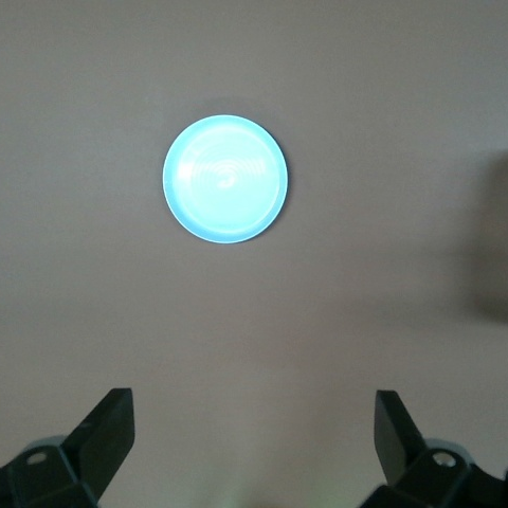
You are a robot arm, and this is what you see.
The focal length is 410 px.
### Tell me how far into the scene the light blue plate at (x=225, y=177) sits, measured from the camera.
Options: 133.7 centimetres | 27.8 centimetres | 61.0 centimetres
61.0 centimetres

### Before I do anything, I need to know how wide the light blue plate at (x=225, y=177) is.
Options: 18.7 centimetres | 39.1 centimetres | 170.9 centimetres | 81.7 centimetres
18.7 centimetres

